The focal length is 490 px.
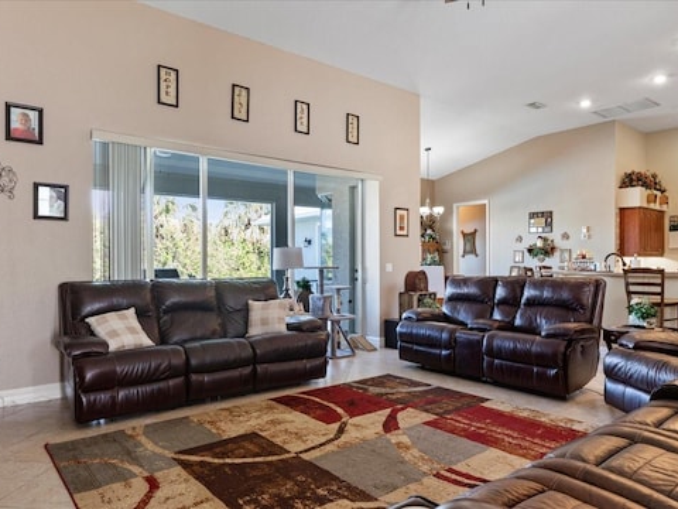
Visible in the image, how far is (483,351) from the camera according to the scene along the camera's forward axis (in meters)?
4.54

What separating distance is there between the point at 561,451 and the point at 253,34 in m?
5.15

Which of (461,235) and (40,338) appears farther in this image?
(461,235)

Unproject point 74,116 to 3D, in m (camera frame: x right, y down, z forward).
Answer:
(-2.39, -1.24, 4.42)

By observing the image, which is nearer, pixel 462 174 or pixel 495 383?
pixel 495 383

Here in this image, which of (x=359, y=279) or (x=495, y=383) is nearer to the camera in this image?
(x=495, y=383)

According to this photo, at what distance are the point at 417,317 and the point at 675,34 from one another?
429 cm

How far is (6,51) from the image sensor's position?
13.5ft

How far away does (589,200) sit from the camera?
29.2 feet

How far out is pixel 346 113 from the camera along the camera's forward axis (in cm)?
653

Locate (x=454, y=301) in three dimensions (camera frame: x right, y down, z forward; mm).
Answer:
(1281, 526, 5434)

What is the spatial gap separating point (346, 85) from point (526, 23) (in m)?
2.30

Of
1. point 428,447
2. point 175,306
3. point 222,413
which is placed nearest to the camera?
point 428,447

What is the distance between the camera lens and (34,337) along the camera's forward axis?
13.9 feet

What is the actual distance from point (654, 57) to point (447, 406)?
5182 mm

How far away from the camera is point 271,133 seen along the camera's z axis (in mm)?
5803

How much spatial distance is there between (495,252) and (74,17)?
8.57 metres

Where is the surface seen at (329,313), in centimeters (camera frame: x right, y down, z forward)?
(-11, 71, 595)

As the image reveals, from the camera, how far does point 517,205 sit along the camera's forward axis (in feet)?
32.9

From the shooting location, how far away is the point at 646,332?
3.72 meters

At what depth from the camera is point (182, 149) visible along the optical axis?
509cm

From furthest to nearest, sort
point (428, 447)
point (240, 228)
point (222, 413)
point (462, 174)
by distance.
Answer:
point (462, 174) → point (240, 228) → point (222, 413) → point (428, 447)

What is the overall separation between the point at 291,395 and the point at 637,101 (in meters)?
7.01
